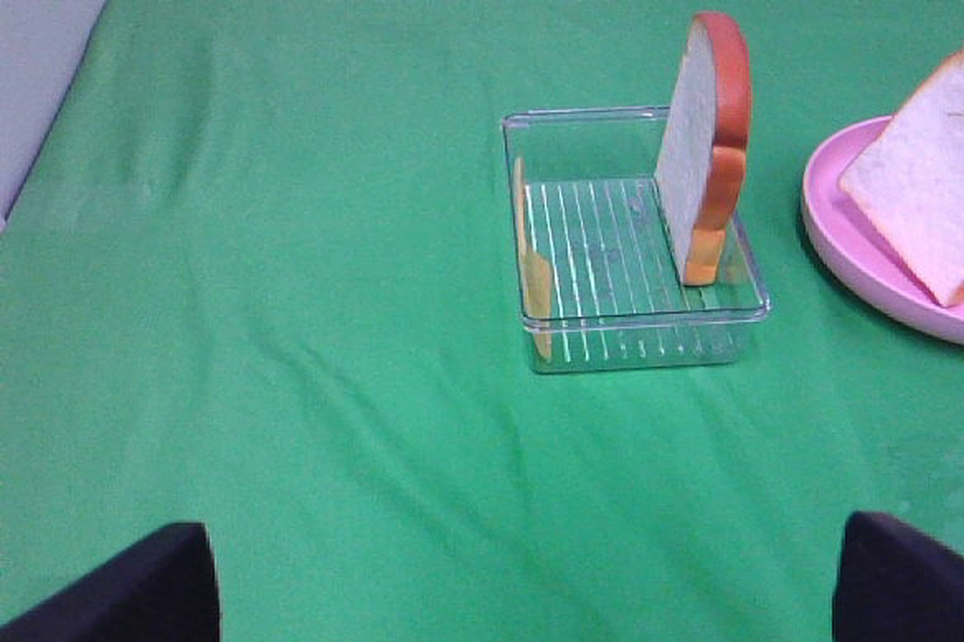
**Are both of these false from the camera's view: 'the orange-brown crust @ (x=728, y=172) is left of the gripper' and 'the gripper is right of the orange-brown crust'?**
yes

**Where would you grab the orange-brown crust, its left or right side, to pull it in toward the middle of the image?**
left

